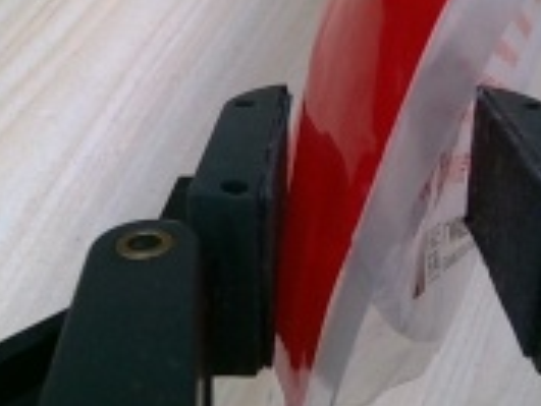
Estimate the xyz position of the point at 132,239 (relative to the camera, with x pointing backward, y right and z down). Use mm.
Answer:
(-80, -16, 4)

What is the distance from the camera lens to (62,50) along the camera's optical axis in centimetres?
24.9

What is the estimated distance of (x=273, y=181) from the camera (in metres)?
0.088

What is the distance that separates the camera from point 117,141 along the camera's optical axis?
23.6cm

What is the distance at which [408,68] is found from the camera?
0.089 metres

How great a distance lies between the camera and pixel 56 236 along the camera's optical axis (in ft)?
0.737

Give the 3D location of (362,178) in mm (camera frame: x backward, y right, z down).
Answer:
(-91, 13, -3)

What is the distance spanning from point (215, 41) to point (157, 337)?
20.2cm

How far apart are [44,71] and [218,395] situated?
13.0 centimetres

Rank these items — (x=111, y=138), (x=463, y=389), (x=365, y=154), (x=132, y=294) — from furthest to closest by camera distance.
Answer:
(x=111, y=138)
(x=463, y=389)
(x=365, y=154)
(x=132, y=294)

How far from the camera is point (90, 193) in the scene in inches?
9.04

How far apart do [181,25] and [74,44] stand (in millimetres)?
40

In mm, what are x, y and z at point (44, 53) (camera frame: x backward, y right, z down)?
(-249, -82, -55)

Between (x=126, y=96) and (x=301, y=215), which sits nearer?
(x=301, y=215)

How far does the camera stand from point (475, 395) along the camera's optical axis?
20.8cm

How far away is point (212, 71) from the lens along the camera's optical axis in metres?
0.248

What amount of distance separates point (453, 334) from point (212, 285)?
150mm

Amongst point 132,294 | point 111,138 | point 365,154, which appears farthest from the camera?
point 111,138

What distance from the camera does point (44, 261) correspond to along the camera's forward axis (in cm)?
22.2

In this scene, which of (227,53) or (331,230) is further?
(227,53)

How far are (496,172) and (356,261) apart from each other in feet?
0.081

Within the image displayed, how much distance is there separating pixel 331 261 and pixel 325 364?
0.016 m

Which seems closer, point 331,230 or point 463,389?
point 331,230
